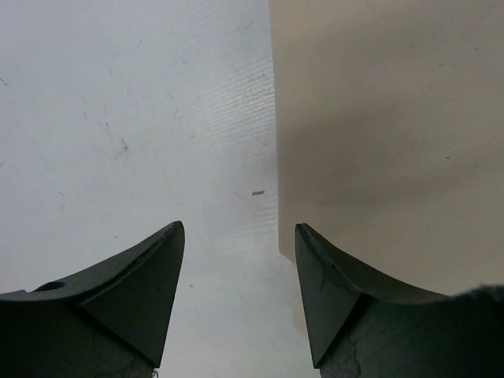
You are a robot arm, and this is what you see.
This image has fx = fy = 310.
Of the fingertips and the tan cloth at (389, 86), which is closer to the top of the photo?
the tan cloth at (389, 86)
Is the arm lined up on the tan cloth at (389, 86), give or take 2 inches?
no
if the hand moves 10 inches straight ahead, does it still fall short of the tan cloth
no
